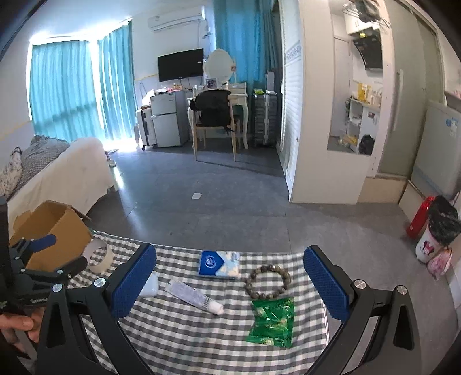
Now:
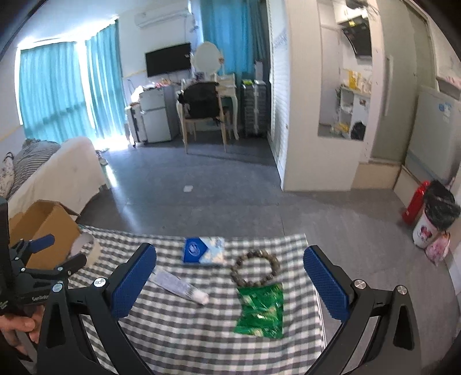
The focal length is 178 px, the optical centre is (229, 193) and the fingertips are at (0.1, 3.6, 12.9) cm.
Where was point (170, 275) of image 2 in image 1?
[186, 286]
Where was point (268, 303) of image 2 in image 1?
[280, 315]
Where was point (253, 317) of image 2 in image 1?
[265, 328]
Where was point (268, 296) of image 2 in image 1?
[280, 309]
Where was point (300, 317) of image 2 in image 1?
[309, 328]
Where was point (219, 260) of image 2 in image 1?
[234, 273]
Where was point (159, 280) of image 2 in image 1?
[174, 290]
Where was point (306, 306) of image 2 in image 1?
[314, 318]
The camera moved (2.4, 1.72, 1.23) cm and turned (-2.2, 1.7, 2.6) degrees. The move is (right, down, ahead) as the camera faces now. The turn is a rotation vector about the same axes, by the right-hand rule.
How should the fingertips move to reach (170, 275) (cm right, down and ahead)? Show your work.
Match in image 1: (186, 286)
Lens distortion: too large to triangulate
Estimated depth ~ 28.1 cm
Right of the camera ~ -10.5 cm
Down from the camera ~ 14.5 cm
From the fingertips = (right, down, depth) - fingertips = (-10.5, 14.5, 28.1) - (0.1, 3.6, 12.9) = (-10.6, 10.9, 15.2) cm
Between the fingers? no
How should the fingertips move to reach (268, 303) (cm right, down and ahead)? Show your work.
Match in image 1: (280, 315)
Lens distortion: too large to triangulate
Estimated depth ~ 21.7 cm
Right of the camera ~ 5.6 cm
Down from the camera ~ 15.8 cm
From the fingertips = (right, down, depth) - fingertips = (5.6, 15.8, 21.7) - (0.1, 3.6, 12.9) = (5.5, 12.2, 8.8) cm
Between the fingers? no
